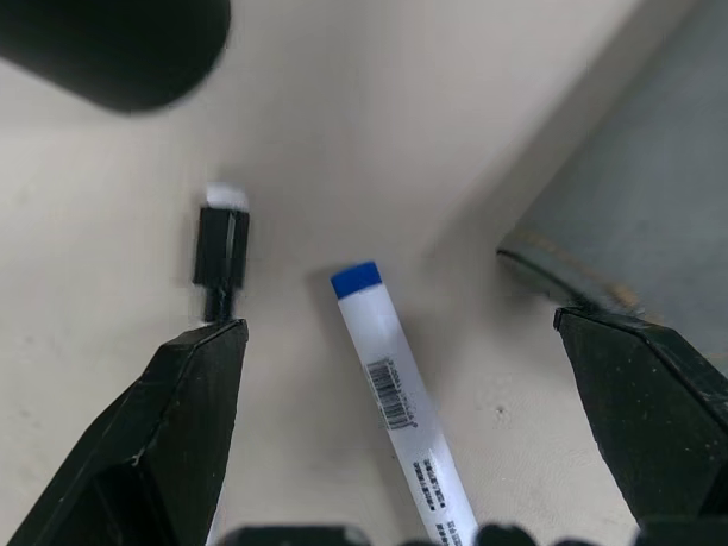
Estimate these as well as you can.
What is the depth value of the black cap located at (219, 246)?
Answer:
~14.5 cm
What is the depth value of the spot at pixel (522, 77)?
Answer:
~14.3 cm
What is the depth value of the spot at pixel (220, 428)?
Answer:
~8.5 cm
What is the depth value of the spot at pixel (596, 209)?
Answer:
~11.8 cm
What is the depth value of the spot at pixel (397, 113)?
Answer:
~14.6 cm
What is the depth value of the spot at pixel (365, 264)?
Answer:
~13.9 cm
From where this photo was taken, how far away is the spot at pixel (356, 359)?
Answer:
~14.3 cm
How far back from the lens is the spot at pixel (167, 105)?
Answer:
~15.7 cm
